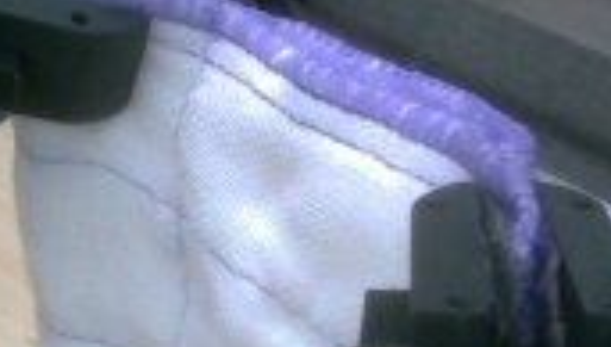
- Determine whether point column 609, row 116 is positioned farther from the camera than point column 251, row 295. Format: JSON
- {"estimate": true}
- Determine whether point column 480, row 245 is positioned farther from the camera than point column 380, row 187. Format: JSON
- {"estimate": false}
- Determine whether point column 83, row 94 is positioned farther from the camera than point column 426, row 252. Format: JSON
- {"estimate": true}
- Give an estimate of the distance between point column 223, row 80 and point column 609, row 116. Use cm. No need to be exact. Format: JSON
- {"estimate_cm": 142}
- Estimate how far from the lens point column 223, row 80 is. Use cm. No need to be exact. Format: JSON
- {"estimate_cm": 14}
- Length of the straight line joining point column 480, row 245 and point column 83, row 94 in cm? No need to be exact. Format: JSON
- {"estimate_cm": 7}
